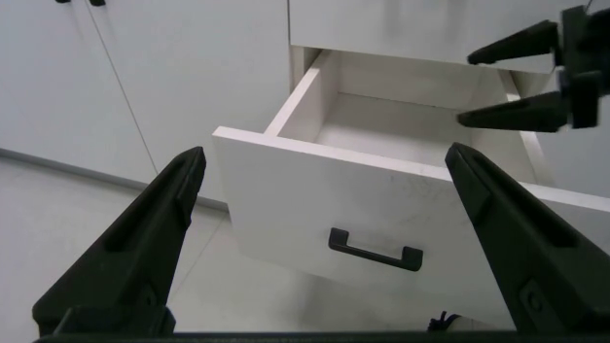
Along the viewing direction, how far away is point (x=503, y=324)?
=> 15.3 inches
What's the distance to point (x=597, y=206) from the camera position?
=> 10.2 inches
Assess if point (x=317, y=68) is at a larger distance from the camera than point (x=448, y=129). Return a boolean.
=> False
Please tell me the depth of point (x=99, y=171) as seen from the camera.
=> 34.5 inches
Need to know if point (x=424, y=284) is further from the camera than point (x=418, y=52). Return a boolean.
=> False
